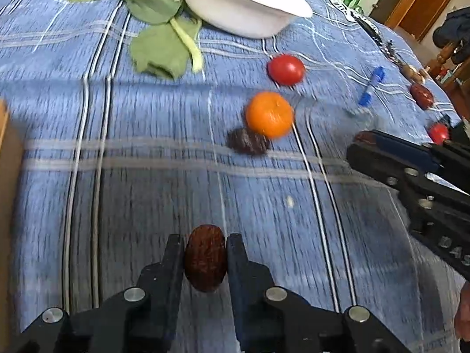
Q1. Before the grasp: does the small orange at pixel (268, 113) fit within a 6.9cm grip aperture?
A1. yes

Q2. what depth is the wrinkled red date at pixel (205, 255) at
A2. approximately 10.7cm

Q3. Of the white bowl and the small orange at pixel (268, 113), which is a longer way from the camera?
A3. the white bowl

